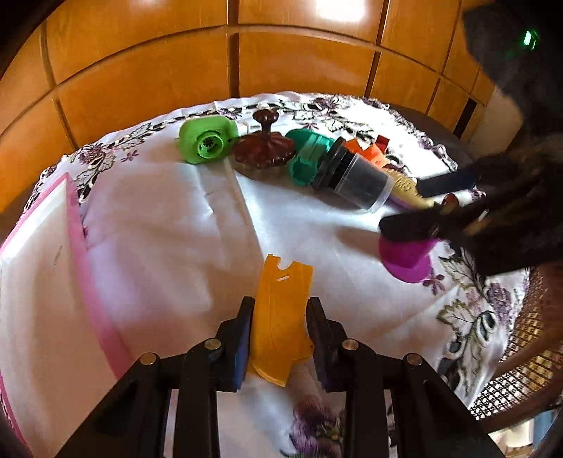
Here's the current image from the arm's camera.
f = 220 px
Along the camera's viewing axis, point [262, 397] is 10 centimetres out.
Along the camera's viewing axis, point [258, 270] is 15 centimetres out.
Along the camera's viewing axis, point [175, 246] is 15 centimetres out.
Along the camera's viewing axis, point [367, 131] is 30 centimetres out.
Along the camera's viewing axis, point [207, 242] is 16 centimetres out.
Along the camera's viewing axis, point [204, 126] is 18 centimetres out.
